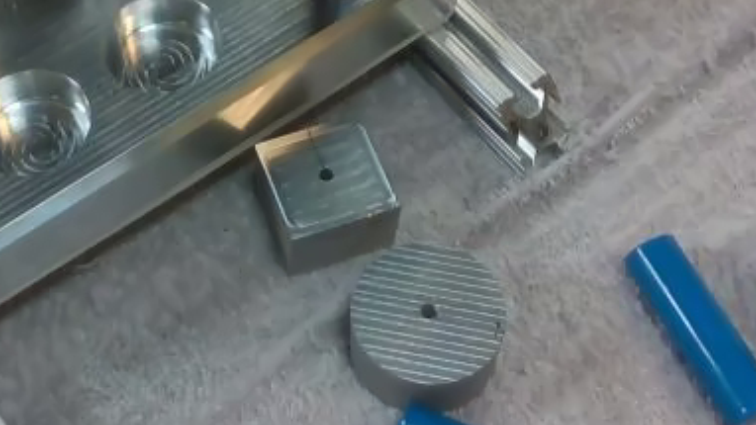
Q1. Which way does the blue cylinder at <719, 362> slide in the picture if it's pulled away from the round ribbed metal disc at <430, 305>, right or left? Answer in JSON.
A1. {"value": "right"}

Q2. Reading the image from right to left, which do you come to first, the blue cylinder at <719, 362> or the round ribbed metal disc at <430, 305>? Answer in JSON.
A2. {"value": "the blue cylinder"}

